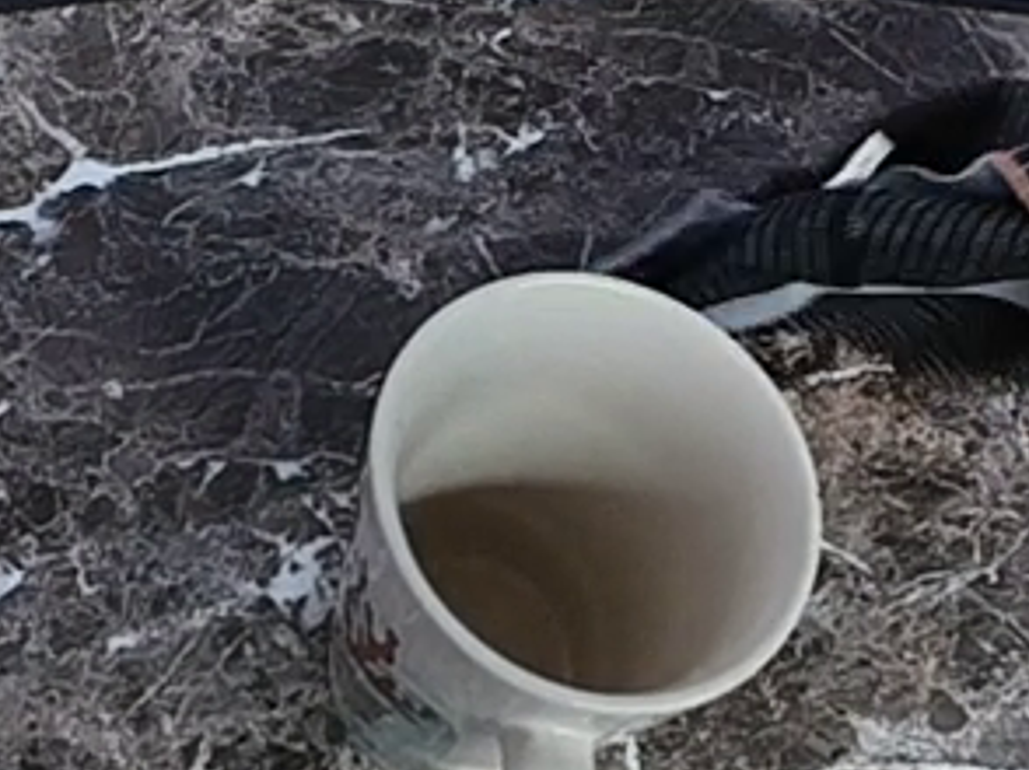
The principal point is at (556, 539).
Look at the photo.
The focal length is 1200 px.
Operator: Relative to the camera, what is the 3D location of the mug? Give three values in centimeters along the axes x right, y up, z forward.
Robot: (0.7, -0.4, 32.3)
